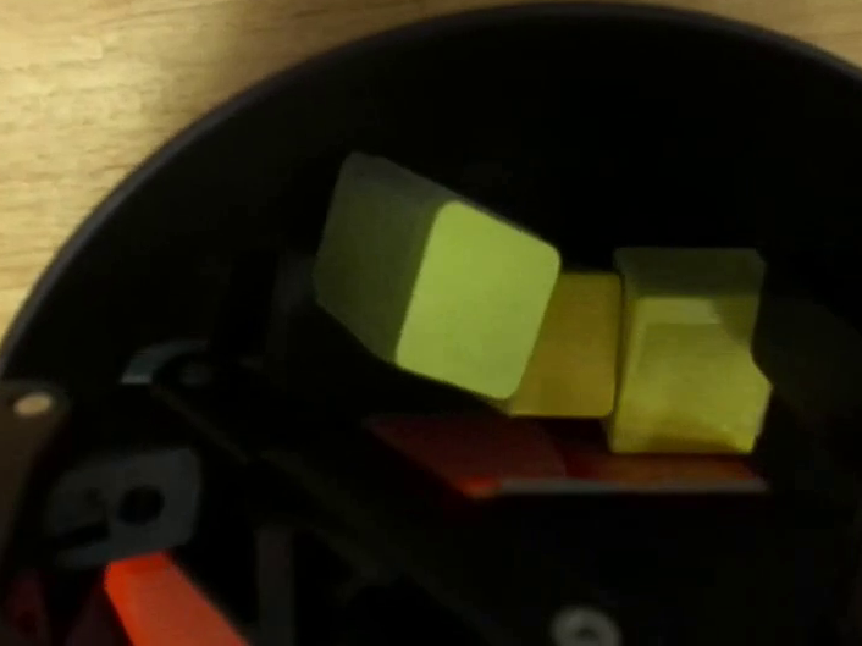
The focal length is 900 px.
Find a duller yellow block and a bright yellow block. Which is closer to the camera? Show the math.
Duller yellow block: at (432, 277), depth ≈ 13.6 cm
Bright yellow block: at (692, 385), depth ≈ 16.4 cm
Comparison: 13.6 < 16.4
Answer: duller yellow block
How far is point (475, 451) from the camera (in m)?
0.169
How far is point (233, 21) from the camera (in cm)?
17.5
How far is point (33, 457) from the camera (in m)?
0.096
